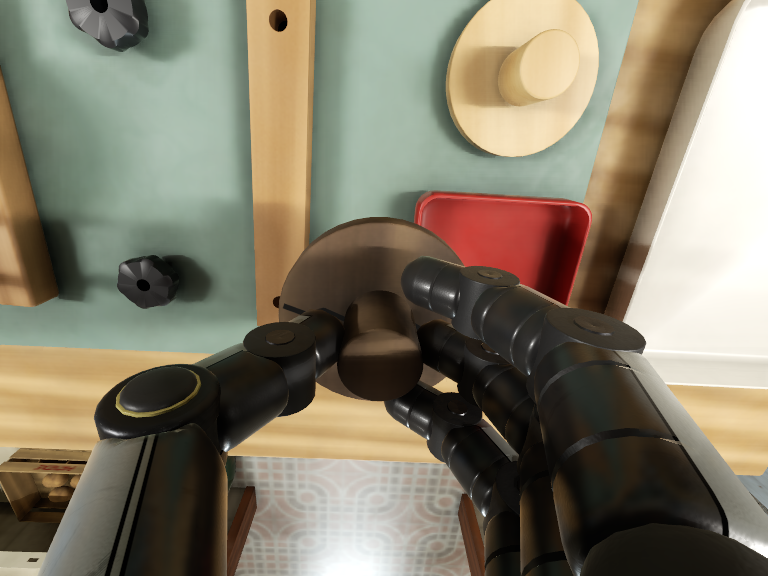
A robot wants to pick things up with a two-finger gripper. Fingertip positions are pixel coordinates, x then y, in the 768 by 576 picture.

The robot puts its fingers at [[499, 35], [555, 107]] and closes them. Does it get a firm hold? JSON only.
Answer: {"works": true}

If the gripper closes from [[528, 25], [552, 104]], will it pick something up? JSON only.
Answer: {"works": true}

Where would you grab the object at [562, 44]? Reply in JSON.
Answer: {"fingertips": [[517, 25], [536, 119]]}

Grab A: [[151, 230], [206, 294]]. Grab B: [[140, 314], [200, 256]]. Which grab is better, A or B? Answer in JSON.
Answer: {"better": "B", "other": "slips"}

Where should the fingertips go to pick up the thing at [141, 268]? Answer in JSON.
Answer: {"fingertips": [[129, 244], [184, 307]]}

